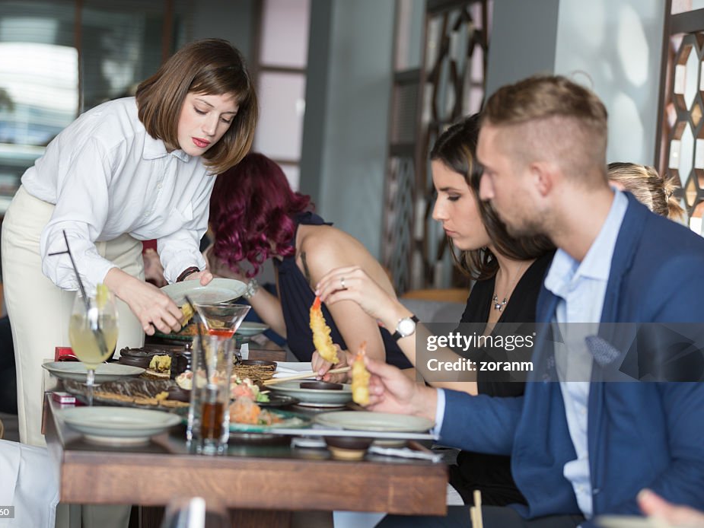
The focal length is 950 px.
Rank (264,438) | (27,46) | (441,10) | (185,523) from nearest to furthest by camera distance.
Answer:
(185,523) < (264,438) < (441,10) < (27,46)

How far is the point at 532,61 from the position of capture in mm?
4292

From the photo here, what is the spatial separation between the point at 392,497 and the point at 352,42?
6304mm

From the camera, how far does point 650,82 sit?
4.06 meters

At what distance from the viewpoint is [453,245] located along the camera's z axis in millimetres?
2242

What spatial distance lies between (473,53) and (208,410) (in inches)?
186

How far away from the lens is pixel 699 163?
3.63 meters

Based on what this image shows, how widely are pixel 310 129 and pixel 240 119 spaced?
17.3 ft

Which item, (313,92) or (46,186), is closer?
(46,186)

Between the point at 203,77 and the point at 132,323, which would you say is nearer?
the point at 203,77

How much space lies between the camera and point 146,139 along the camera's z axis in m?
2.62

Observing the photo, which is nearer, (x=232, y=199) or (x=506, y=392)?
(x=506, y=392)

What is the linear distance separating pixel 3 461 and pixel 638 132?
9.77 feet

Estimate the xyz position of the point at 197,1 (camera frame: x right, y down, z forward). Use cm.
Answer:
(-171, -290, 1053)

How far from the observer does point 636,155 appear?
4047mm

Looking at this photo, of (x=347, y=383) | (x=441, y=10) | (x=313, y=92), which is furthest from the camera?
(x=313, y=92)

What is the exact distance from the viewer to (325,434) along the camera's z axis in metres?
1.51

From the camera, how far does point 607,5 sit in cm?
409

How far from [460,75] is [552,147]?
4.57 meters

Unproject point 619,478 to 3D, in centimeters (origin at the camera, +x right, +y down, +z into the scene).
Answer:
(43, 34, 152)

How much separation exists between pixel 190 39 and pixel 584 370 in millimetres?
9546

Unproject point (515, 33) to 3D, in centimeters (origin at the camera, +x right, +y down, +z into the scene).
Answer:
(76, -107, 444)

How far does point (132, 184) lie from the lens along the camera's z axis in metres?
2.67
